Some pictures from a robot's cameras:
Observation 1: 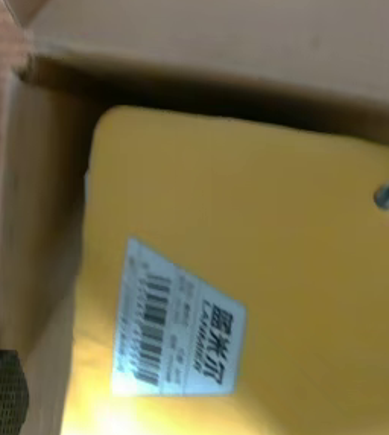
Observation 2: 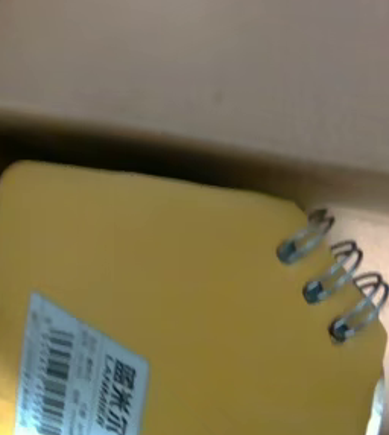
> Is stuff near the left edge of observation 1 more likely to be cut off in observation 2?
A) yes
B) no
A
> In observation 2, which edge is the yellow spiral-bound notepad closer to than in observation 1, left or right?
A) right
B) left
B
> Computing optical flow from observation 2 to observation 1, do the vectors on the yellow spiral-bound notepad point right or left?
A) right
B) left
A
